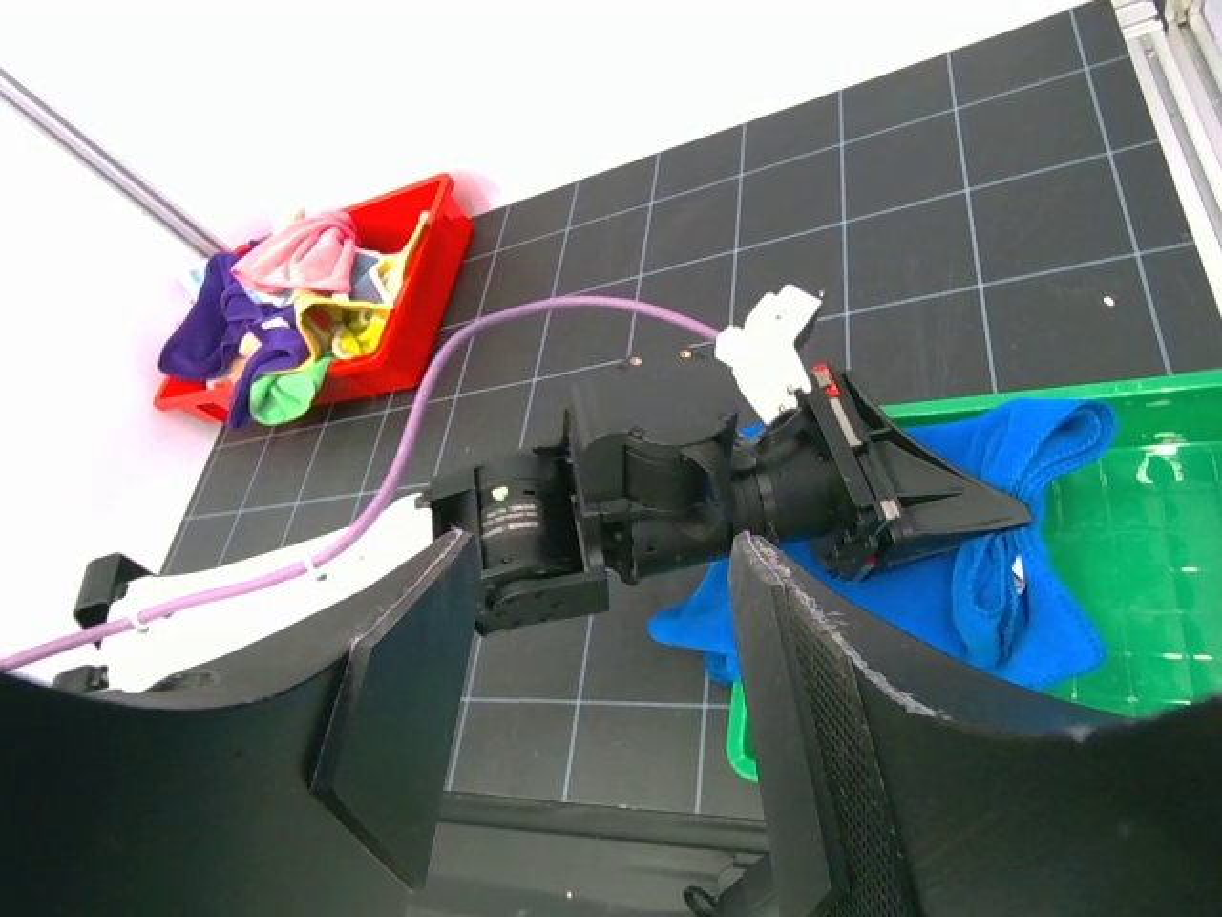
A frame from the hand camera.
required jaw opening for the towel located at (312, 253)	11.9 centimetres
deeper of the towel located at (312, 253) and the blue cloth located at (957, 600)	the towel
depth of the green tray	45.1 centimetres
